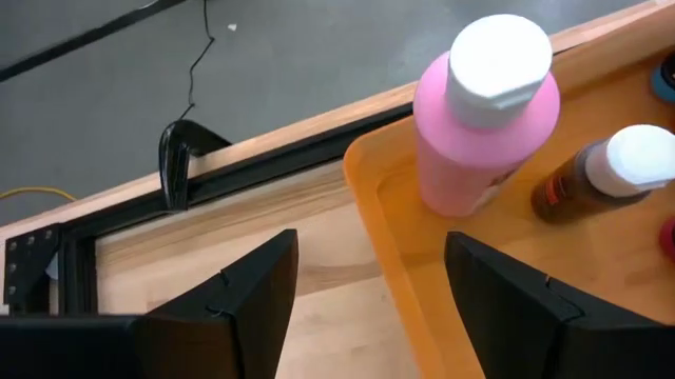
Can you confirm the brown bottle at pixel (601,174) lies to the right of the end effector?
A. Yes
B. No
A

In the photo, does the pink bottle at pixel (484,117) appear to the left of the hand?
A. Yes
B. No
B

How deep is the brown bottle at pixel (601,174) relative to the fingertips, in the gripper's pointing direction?
A. 2.1 cm
B. 4.4 cm
B

How far should the end effector advance along its axis to be level with the pink bottle at pixel (484,117)?
1.1 cm

